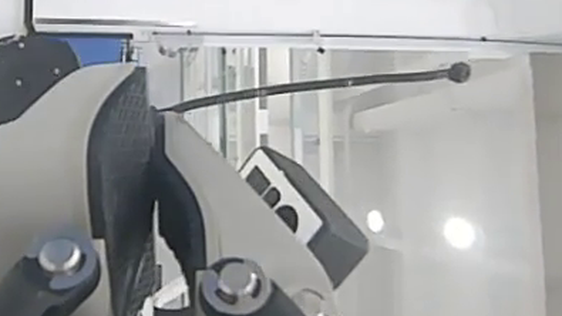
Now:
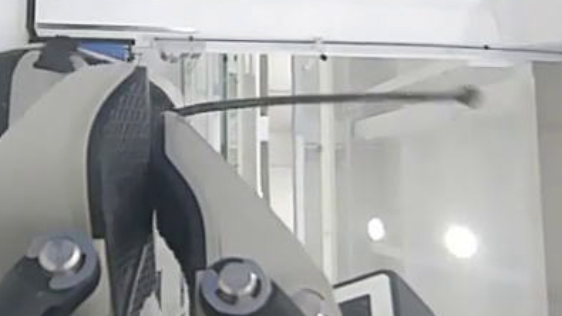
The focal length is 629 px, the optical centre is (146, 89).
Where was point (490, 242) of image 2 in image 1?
[488, 234]
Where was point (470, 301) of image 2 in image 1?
[468, 293]
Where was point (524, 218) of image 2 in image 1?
[522, 209]
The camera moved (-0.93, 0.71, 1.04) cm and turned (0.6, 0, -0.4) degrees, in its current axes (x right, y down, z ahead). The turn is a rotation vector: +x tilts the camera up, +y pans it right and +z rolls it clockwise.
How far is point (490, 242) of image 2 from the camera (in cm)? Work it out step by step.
Same point in image 1: (488, 234)
Lens distortion: small
Without the rotation = (488, 234) rotated by (-0.6, 0, 0.4) degrees = (488, 243)
Disparity in x = 488 - 490 = -2 px, too small to triangulate
Estimated depth ≈ 365.3 cm
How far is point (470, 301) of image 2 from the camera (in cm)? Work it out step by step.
Same point in image 1: (468, 293)
Lens distortion: small
Without the rotation = (468, 293) rotated by (-0.6, 0, 0.4) degrees = (468, 303)
Disparity in x = 468 - 470 = -2 px, too small to triangulate
Estimated depth ≈ 374.4 cm
